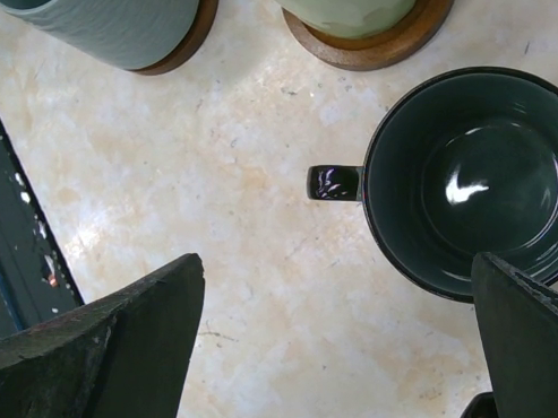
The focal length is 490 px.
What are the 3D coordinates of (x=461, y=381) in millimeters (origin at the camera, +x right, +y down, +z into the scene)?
(105, 99, 271)

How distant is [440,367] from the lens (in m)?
0.276

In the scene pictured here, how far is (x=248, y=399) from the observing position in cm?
33.7

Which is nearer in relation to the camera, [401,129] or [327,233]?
[401,129]

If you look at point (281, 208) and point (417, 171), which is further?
point (281, 208)

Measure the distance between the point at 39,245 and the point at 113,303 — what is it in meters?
0.353

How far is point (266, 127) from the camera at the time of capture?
1.067 ft

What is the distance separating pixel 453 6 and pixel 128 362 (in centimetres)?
25.6

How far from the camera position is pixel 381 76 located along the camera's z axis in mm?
288

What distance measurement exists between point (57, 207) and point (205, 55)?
0.576ft

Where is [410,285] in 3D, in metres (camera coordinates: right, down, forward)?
(0.078, 0.045, 0.283)

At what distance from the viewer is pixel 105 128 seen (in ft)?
1.277

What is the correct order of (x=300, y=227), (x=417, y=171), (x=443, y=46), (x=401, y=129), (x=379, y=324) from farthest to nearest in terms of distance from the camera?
(x=300, y=227)
(x=379, y=324)
(x=443, y=46)
(x=417, y=171)
(x=401, y=129)

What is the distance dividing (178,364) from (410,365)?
7.61 inches

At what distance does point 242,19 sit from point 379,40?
0.342 ft

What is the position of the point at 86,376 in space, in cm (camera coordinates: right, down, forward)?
(-3.1, 2.8, 8.6)

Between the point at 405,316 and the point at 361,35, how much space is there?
16.6 cm

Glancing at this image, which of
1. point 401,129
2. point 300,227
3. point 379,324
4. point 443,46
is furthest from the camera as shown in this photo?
point 300,227

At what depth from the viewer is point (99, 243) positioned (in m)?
0.395

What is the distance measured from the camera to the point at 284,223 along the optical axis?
1.052ft

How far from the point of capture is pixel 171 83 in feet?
1.181

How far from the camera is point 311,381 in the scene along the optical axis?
31.5 cm

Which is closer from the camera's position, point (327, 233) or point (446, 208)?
point (446, 208)
